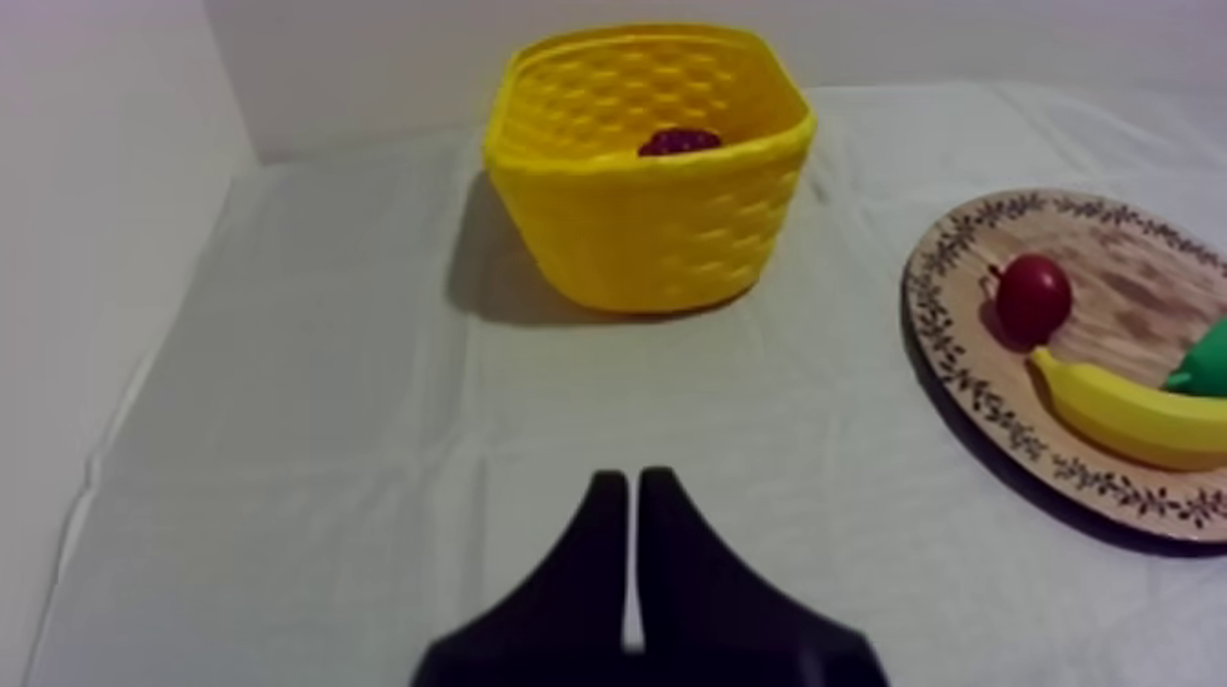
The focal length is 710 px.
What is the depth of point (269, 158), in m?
0.666
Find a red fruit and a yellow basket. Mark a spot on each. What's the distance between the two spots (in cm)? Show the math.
Red fruit: at (1032, 289), depth ≈ 36.2 cm
Yellow basket: at (649, 229), depth ≈ 37.5 cm
Difference across the image ≈ 22.9 cm
Depth difference = 37.5 − 36.2 = 1.3 cm
Total distance = √(difference across the image² + depth difference²) = √(22.9² + 1.3²) = 22.9 cm
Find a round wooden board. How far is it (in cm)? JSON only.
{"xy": [1147, 278], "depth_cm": 40.9}
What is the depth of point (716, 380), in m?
0.391
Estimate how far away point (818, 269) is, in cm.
45.5
